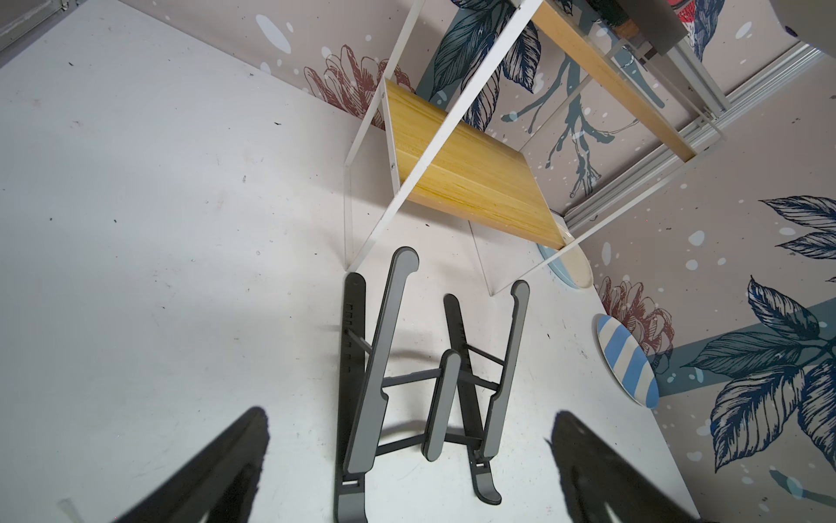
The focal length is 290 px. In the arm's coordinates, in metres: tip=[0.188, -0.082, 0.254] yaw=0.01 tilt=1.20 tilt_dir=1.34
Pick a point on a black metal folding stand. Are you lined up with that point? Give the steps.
Black metal folding stand: at (361, 407)
Where the gripper would land if lowered vertically: (269, 472)
Gap right in the picture ≈ 0.056 m
Gap up in the picture ≈ 0.044 m
Picture right, in the arm's axes = (cos(yaw), sin(yaw)) = (cos(0.01), sin(0.01)) = (1.000, 0.010)
Picture up, in the arm's axes = (-sin(yaw), cos(yaw)) = (-0.010, 1.000)
Move = gap right * picture right + gap up * picture up = 0.056 * (1.000, 0.010) + 0.044 * (-0.010, 1.000) = (0.056, 0.045) m
New position = tip + move = (0.188, -0.082) + (0.056, 0.045) = (0.244, -0.037) m
Distance to move = sqrt(0.056^2 + 0.045^2) = 0.072 m
Lined up (within 0.02 m)? 0.072 >= 0.02, so no
